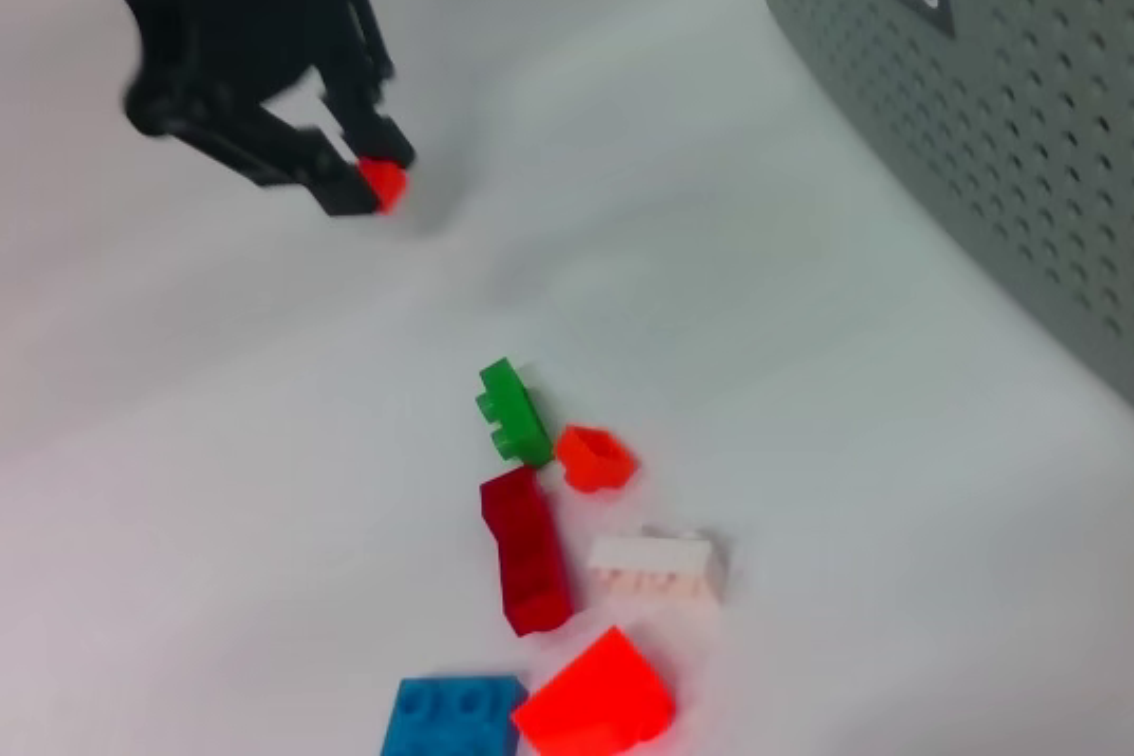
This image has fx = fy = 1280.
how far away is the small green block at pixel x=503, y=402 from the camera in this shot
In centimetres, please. 36.1cm
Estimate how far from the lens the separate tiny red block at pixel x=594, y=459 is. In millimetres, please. 336mm
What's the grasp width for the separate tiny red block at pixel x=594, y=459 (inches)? 0.8in
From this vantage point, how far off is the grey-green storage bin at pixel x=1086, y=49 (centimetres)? 23.5cm
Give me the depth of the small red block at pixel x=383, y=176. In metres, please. 0.395m
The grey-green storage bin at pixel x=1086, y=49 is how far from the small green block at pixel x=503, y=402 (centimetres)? 19.4cm
